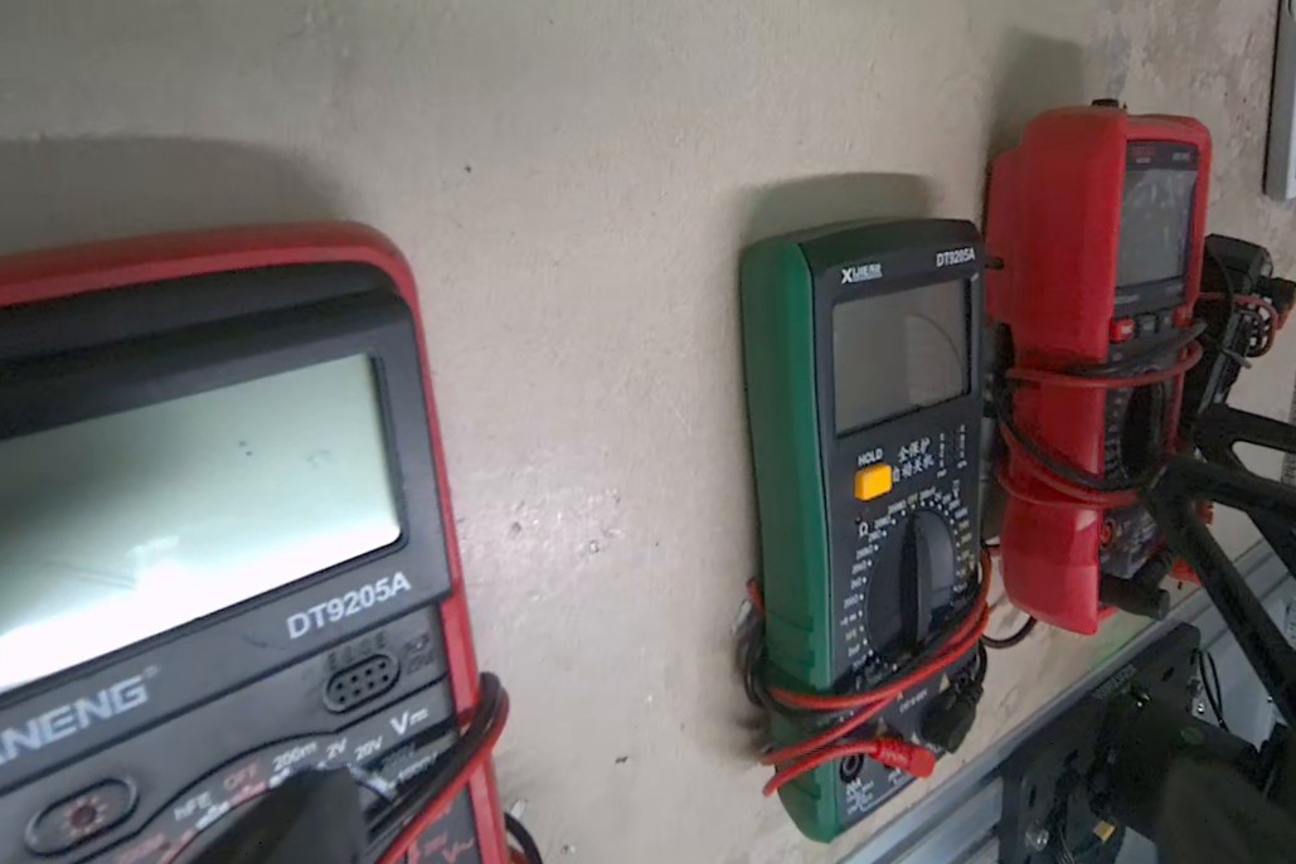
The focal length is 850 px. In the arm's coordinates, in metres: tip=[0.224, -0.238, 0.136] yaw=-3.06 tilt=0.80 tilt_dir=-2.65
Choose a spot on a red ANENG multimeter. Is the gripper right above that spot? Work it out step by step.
Red ANENG multimeter: pixel (119, 513)
Where the gripper would land: (450, 560)
Gap right in the image ≈ -0.046 m
Gap up in the image ≈ 0.021 m
Image right, in the arm's axes = (cos(yaw), sin(yaw)) = (cos(-3.06), sin(-3.06)) = (-0.997, -0.082)
Image up, in the arm's axes = (-sin(yaw), cos(yaw)) = (0.082, -0.997)
Move = gap right × image right + gap up × image up = -0.046 × (-0.997, -0.082) + 0.021 × (0.082, -0.997) = (0.048, -0.017) m
Goal = tip + move = (0.224, -0.238) + (0.048, -0.017) = (0.272, -0.255) m
Length of the move = √(0.048² + (-0.017)²) = 0.051 m
Lined up (within 0.02 m)? 0.051 ≥ 0.02, so no
